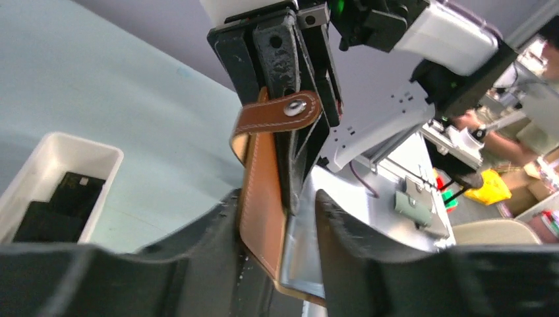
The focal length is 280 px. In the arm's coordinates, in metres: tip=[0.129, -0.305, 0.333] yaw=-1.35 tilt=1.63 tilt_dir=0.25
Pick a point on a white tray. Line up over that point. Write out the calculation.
White tray: pixel (64, 153)
Where the gripper would land: (269, 206)
Gap right in the picture ~ -0.199 m
Gap up in the picture ~ 0.197 m
Picture right, in the arm's axes = (cos(yaw), sin(yaw)) = (cos(-1.35), sin(-1.35)) = (0.219, -0.976)
Picture up, in the arm's axes = (-sin(yaw), cos(yaw)) = (0.976, 0.219)
Move = gap right * picture right + gap up * picture up = -0.199 * (0.219, -0.976) + 0.197 * (0.976, 0.219) = (0.149, 0.237) m
New position = tip + move = (0.129, -0.305) + (0.149, 0.237) = (0.278, -0.068) m
Distance to move = sqrt(0.149**2 + 0.237**2) = 0.280 m
Lined up already (within 0.02 m)? 0.280 >= 0.02, so no
